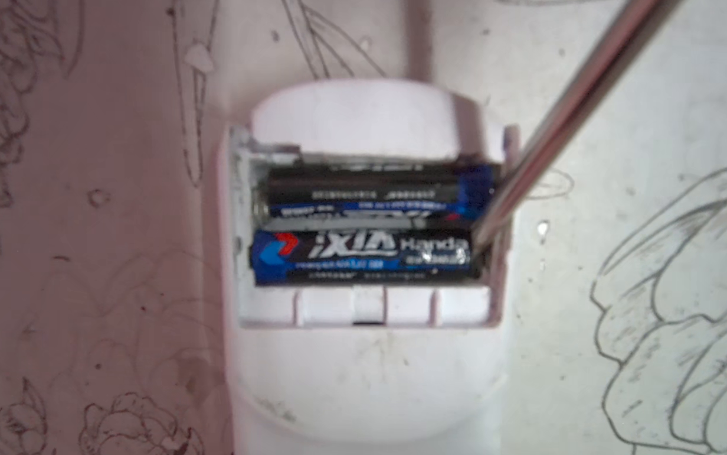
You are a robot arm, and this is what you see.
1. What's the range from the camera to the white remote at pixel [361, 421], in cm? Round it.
7 centimeters from the camera.
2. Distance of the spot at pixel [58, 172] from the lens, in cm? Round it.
Depth: 9 centimeters.
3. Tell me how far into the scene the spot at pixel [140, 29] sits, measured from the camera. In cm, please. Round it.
It's about 8 centimeters away.
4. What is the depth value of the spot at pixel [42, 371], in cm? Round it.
About 10 centimeters from the camera.
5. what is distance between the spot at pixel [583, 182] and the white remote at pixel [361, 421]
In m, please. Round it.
~0.07 meters
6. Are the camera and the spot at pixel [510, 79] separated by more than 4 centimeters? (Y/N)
Y
